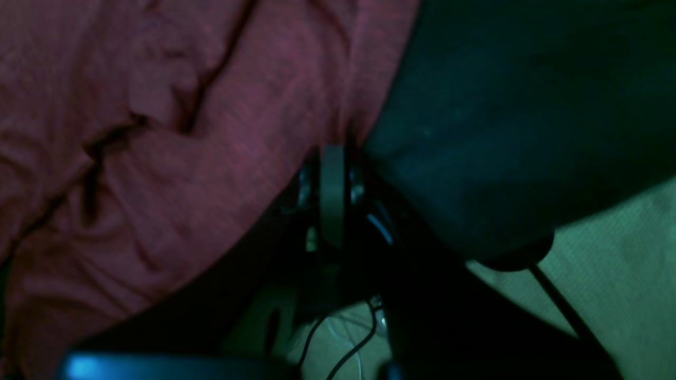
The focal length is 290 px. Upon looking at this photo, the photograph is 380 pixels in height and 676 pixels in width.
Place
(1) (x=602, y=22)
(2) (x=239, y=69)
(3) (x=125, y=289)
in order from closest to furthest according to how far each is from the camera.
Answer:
(1) (x=602, y=22) → (2) (x=239, y=69) → (3) (x=125, y=289)

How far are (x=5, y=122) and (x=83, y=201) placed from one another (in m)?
0.08

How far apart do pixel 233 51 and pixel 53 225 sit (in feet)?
0.52

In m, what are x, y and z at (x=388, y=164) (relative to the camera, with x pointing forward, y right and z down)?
(0.111, 0.019, -0.010)

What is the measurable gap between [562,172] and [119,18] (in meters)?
0.19

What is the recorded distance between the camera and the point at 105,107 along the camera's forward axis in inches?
5.29

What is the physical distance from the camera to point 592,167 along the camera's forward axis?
9.3 centimetres

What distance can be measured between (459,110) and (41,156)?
22.2cm

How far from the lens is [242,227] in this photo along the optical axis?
0.444 ft

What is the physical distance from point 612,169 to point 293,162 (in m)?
0.11

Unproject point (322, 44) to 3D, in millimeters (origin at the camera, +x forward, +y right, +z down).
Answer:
(107, -6, -54)

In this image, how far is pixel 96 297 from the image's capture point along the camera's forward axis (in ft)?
0.57

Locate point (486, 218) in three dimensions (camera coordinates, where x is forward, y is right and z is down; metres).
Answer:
(0.105, 0.054, 0.010)

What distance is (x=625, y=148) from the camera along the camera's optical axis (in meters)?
0.09

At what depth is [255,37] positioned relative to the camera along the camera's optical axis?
11.4 cm

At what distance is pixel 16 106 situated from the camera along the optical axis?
0.542 feet

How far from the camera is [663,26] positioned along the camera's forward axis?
0.268 ft

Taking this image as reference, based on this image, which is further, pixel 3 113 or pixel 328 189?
pixel 3 113

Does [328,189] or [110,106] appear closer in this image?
[328,189]

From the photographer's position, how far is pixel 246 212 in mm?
133

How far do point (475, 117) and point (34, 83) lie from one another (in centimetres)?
22.5

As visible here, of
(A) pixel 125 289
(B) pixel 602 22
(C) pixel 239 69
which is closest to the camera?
(B) pixel 602 22
